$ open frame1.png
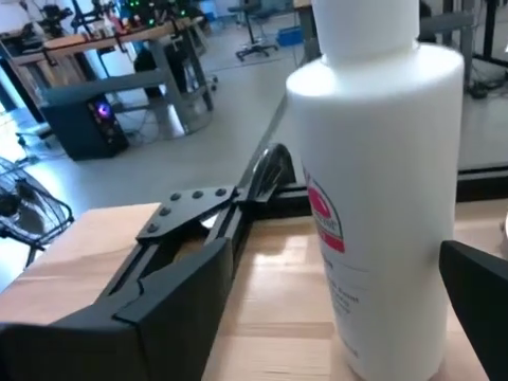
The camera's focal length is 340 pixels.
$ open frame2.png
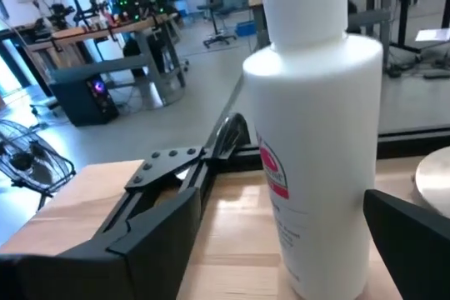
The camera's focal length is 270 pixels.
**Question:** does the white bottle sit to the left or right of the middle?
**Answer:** right

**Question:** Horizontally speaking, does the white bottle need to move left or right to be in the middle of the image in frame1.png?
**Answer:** left

